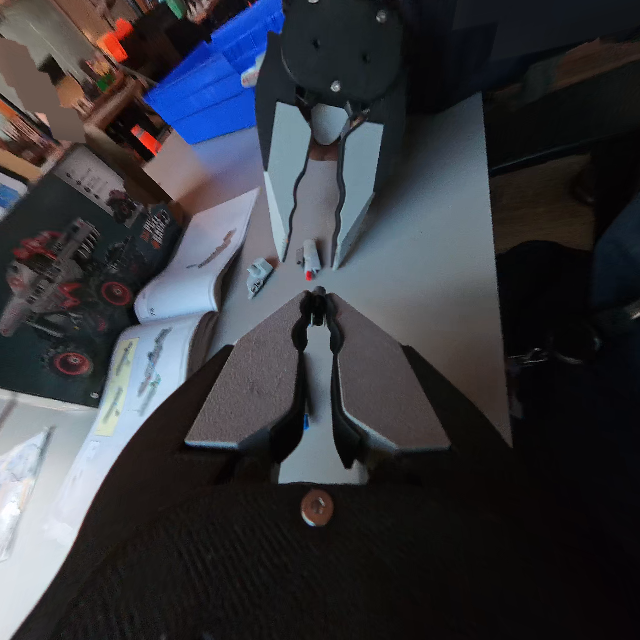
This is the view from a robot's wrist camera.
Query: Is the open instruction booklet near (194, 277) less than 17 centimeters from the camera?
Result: no
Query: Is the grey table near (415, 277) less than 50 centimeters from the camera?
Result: yes
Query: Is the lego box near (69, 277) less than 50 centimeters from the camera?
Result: yes
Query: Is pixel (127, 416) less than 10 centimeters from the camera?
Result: no
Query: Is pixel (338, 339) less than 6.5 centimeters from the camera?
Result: no
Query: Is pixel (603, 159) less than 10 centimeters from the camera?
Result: no
